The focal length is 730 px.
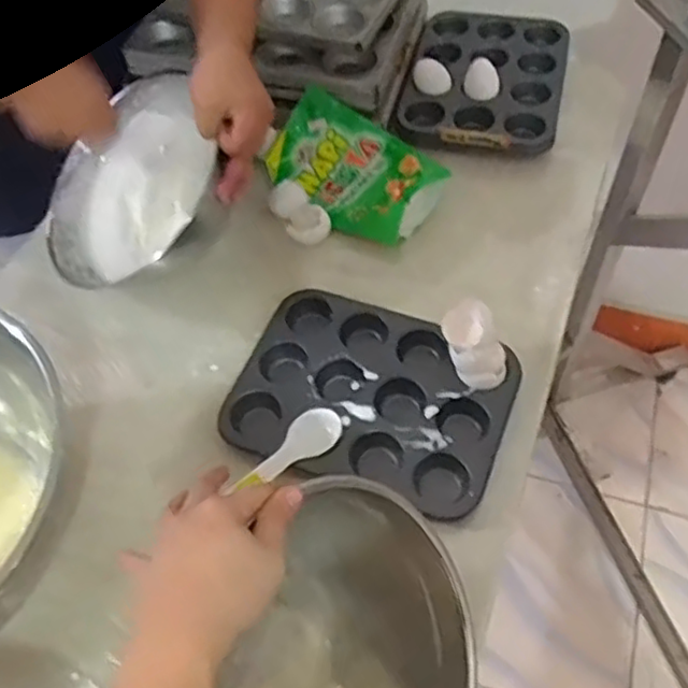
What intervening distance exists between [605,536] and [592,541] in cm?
8.4

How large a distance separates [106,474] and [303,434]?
195mm

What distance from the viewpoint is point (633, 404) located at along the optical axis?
143.1 cm

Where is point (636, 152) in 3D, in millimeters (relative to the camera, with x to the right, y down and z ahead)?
(364, -239, 902)

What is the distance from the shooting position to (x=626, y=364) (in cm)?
135.3

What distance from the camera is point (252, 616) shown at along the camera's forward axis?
359 millimetres

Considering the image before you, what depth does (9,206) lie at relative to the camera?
38.28 inches

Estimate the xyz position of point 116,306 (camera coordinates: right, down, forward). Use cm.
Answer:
(-23.6, -3.8, 75.2)

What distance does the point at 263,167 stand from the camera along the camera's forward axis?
34.15 inches

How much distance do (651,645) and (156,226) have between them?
3.442 ft

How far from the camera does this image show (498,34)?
0.947 metres

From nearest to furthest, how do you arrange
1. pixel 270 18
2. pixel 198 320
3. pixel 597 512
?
pixel 198 320 → pixel 270 18 → pixel 597 512

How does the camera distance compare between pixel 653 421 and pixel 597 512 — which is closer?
pixel 597 512

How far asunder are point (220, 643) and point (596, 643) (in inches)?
42.63

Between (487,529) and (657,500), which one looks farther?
(657,500)

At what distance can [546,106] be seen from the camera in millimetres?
872

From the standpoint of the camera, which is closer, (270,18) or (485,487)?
(485,487)

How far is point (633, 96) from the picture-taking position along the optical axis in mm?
881

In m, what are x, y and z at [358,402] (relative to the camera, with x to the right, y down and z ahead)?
(0.013, 0.054, 0.670)

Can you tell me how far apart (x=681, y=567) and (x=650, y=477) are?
16.5 cm

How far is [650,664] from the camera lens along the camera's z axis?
3.934 feet

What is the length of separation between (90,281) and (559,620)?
3.144 feet

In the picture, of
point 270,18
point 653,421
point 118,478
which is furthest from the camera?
point 653,421
